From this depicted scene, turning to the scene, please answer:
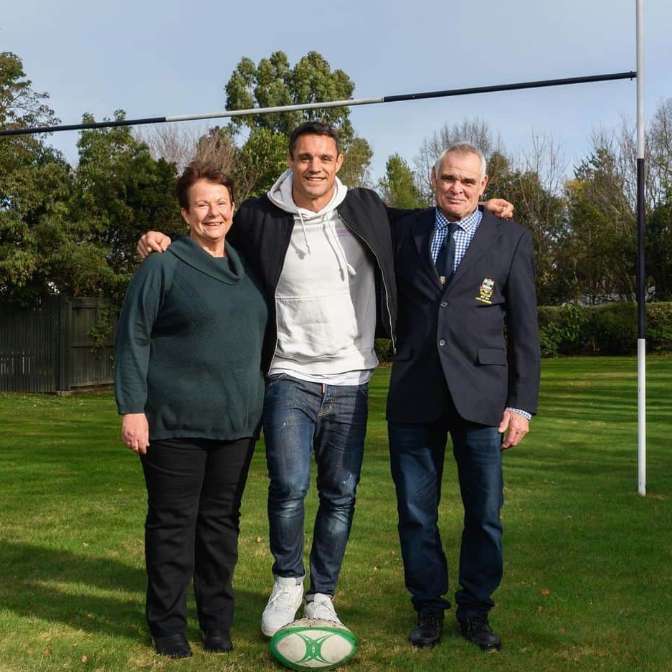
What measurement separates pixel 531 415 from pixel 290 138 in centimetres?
153

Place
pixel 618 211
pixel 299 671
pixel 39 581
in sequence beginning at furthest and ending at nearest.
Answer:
1. pixel 618 211
2. pixel 39 581
3. pixel 299 671

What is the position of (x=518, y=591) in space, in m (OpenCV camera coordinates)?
(0.92, 1.29, 4.97)

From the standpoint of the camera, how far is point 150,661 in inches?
151

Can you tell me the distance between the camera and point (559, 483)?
27.6 feet

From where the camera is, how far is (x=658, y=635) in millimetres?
4236

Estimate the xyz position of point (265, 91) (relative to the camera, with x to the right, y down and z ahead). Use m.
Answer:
(-3.34, -11.60, 46.72)

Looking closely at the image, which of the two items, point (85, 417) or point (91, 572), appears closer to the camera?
point (91, 572)

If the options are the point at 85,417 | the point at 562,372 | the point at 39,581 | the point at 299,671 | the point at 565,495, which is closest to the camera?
the point at 299,671

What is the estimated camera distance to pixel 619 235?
122 ft

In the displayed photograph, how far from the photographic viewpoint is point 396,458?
163 inches

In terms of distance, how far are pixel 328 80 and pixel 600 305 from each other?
20.1m

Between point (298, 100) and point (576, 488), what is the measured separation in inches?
1683

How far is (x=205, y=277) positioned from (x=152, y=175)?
63.9 feet

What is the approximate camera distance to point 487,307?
405 cm

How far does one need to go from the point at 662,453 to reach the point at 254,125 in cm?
3635

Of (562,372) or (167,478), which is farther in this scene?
(562,372)

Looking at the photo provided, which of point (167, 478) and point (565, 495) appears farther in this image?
point (565, 495)

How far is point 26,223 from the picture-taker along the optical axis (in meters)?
20.7

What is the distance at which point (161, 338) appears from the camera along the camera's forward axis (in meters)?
3.95

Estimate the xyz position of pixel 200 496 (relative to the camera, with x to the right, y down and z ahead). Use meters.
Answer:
(-0.56, 0.67, 4.09)

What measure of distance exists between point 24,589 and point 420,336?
248 centimetres

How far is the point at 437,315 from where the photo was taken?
4027 mm
